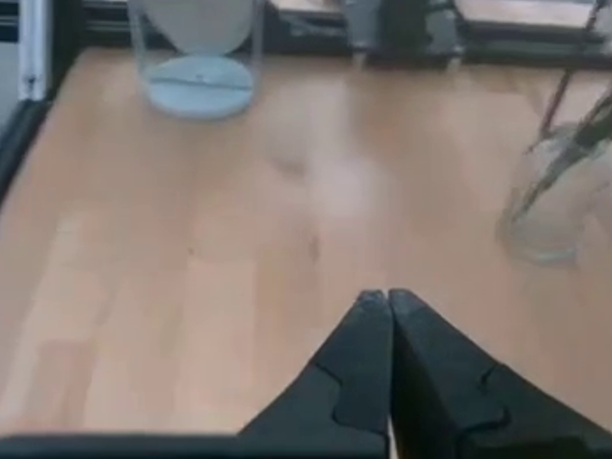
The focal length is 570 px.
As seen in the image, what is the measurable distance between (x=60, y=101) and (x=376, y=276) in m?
0.33

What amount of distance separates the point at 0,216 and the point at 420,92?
1.280ft

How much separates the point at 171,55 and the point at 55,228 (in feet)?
0.75

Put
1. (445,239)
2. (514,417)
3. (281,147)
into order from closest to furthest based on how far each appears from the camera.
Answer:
(514,417) → (445,239) → (281,147)

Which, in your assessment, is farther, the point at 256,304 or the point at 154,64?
the point at 154,64

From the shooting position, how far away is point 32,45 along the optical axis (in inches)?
20.36

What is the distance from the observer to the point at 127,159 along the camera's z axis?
0.47 m

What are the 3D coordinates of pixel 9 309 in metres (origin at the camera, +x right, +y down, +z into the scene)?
(-0.184, 0.050, 0.360)

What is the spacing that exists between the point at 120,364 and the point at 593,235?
359 millimetres

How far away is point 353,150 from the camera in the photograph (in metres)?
0.49

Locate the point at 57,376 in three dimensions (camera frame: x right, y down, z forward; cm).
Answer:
(-14.2, 8.4, 33.0)

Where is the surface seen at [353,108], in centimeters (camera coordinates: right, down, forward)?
(4.6, -11.5, 54.0)

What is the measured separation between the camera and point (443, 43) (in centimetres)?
60.6

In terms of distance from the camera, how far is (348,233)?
1.393 feet

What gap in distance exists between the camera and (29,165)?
0.46 metres

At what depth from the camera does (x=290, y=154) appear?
0.48m

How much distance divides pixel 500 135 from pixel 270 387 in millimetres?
334

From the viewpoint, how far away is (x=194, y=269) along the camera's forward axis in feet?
1.29

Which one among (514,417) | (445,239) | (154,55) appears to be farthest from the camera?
(154,55)

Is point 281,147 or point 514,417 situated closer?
point 514,417

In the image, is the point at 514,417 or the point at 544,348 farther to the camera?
the point at 544,348

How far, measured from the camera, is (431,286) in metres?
0.39

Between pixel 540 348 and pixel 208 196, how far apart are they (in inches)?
10.27
